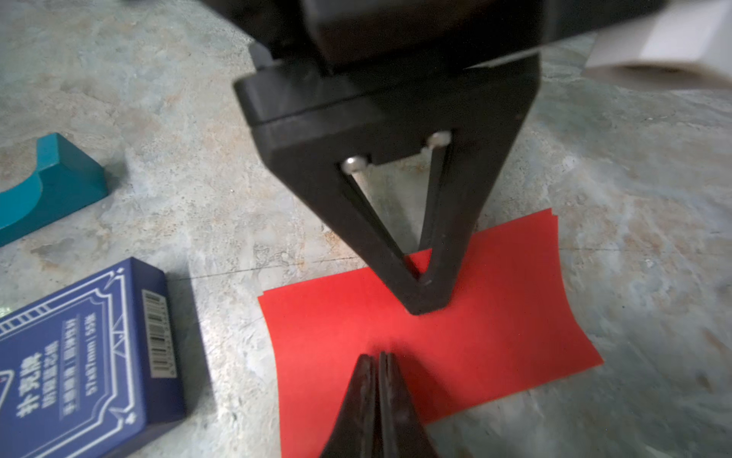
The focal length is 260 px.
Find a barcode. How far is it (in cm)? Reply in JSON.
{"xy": [161, 353], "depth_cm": 9.4}
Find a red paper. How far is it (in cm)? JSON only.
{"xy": [504, 341], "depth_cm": 10.0}
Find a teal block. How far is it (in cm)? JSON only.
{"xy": [69, 194], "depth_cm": 13.0}
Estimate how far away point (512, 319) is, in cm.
10.3
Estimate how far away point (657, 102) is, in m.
0.161
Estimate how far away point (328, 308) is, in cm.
10.5
